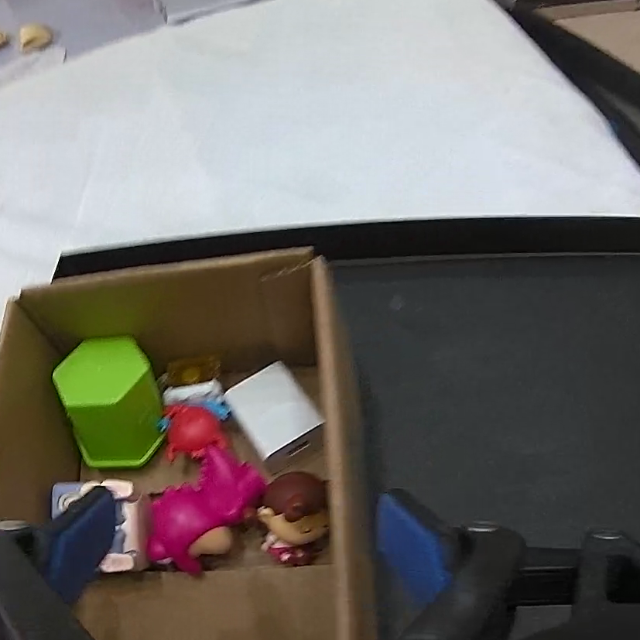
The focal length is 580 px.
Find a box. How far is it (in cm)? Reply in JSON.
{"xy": [253, 311], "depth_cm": 26.7}
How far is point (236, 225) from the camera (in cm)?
38.6
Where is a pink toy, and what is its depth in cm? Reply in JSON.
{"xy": [227, 489], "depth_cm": 25.3}
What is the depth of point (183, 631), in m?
0.248
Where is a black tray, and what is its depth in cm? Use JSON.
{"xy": [545, 384], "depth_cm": 27.7}
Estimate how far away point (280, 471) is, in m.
0.275
